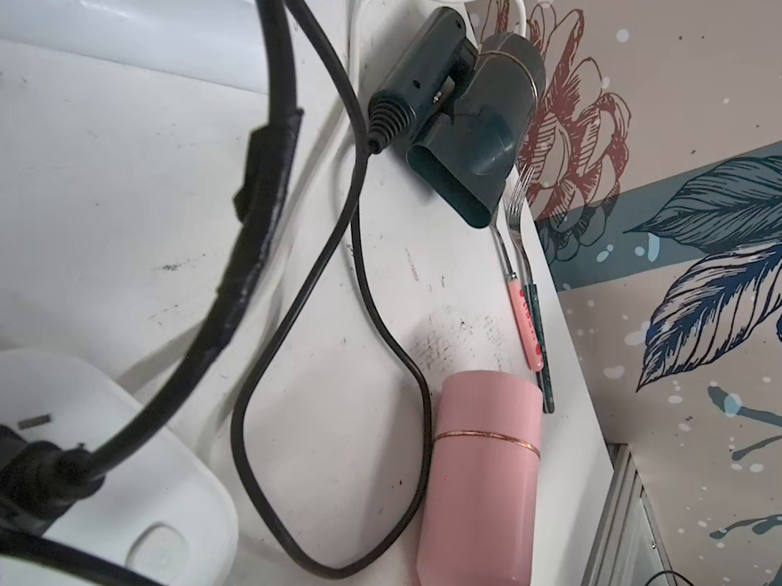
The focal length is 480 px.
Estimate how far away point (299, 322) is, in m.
0.24
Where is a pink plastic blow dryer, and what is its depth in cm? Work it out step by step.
Location: (485, 468)
Endpoints: (423, 524), (532, 536)
Size in pixels = √((532 - 423)² + (536 - 524)²) = 110 px
True size ≈ 6.1 cm
Depth = focal length · true size / size in pixels = 480 · 6.1 / 110 = 26.6 cm
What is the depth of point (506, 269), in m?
0.43
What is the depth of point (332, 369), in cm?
25.7
